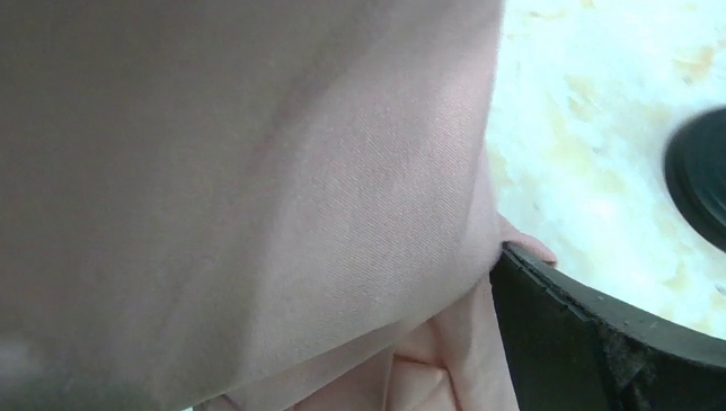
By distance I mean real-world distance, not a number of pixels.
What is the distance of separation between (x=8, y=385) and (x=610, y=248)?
31.0 centimetres

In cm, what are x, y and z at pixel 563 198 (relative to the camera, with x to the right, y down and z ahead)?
(12.7, -0.4, 31.4)

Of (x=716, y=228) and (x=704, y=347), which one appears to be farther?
(x=716, y=228)

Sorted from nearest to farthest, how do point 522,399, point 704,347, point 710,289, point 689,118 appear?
point 704,347 → point 522,399 → point 710,289 → point 689,118

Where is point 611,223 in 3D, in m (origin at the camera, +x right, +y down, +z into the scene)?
(0.155, 0.011, 0.308)

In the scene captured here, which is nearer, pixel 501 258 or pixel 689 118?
pixel 501 258

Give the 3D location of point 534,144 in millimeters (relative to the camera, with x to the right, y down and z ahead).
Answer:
(115, -41, 330)

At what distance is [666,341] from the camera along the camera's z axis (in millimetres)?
79

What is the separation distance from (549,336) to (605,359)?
2.3cm

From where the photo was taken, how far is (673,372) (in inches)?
2.68

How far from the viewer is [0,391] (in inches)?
2.38

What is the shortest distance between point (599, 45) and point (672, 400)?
14.20 inches

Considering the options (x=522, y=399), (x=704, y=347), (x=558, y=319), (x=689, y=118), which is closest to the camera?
(x=704, y=347)

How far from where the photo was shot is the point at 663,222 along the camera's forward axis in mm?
310

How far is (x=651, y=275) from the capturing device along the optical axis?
29.5 centimetres

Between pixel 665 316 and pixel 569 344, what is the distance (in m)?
0.231

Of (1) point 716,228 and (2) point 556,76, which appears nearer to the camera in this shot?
(1) point 716,228

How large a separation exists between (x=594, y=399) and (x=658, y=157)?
0.964 ft

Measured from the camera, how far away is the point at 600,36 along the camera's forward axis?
37.3cm

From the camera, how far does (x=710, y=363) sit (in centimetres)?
6.4

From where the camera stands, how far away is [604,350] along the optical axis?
0.086m

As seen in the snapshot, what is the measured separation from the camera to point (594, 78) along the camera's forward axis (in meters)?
0.356
